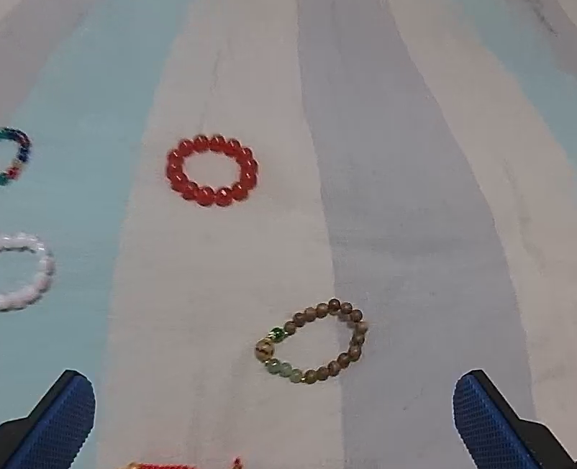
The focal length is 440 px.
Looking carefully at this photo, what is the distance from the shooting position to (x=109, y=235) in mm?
304

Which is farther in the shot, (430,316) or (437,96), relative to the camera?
(437,96)

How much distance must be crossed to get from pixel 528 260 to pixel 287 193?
8.22 inches

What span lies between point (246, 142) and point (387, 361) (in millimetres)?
215

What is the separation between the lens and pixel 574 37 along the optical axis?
2.196 feet

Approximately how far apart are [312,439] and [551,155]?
0.391 metres

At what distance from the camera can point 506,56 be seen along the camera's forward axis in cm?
55.4

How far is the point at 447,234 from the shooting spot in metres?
0.338

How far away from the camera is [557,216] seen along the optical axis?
0.367m

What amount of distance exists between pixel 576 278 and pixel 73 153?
452 mm

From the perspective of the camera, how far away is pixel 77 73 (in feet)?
1.392

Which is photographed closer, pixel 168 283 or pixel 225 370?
pixel 225 370

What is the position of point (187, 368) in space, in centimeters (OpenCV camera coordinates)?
(-6.1, 8.1, 25.5)

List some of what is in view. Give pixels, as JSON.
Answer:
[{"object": "brown bracelet", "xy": [315, 341]}]

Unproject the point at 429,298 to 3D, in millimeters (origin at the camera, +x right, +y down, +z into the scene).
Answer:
(100, 45, 302)

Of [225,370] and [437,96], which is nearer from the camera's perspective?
[225,370]

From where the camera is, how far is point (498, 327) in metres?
0.294

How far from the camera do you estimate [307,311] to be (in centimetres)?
28.3
